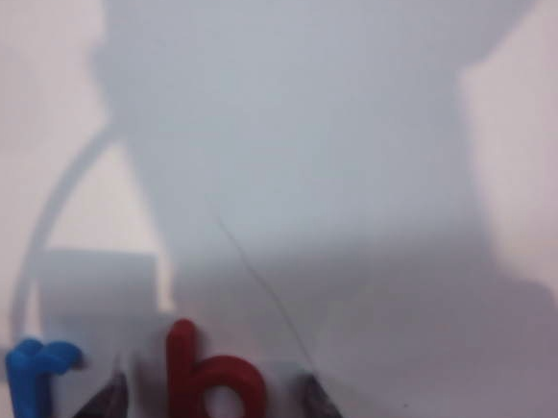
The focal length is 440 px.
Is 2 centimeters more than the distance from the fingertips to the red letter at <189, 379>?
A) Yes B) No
A)

